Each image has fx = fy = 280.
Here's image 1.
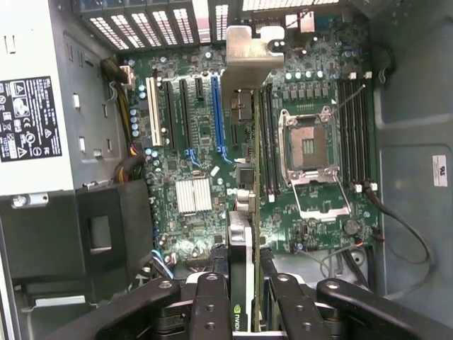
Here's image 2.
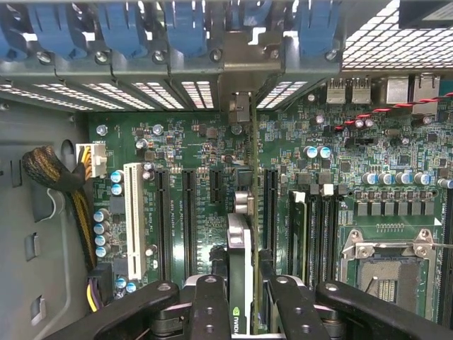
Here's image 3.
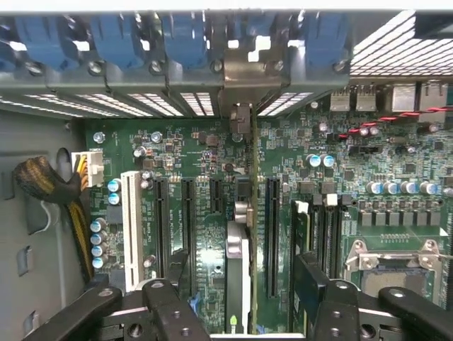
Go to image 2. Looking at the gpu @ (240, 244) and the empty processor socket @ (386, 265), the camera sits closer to the gpu.
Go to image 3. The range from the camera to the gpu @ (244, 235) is six inches.
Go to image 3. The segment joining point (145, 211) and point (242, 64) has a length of six inches.
